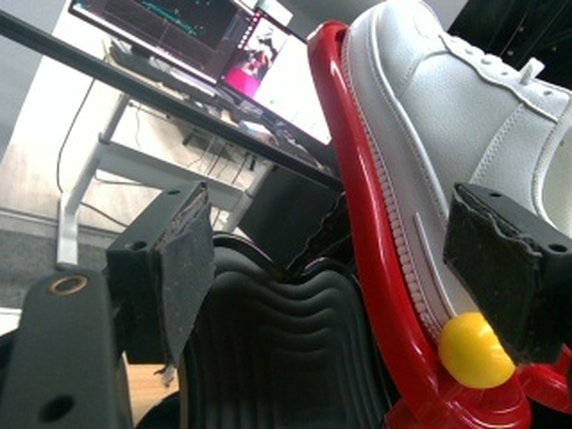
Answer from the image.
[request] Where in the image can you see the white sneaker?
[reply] (481, 115)
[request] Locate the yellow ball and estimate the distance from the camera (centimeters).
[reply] (471, 351), 15 cm
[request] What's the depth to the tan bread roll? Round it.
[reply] no tan bread roll in view
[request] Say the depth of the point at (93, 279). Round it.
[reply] approx. 7 cm
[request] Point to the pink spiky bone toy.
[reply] no pink spiky bone toy in view
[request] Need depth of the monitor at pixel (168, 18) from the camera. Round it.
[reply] approx. 145 cm
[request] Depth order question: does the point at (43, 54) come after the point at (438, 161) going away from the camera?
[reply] yes
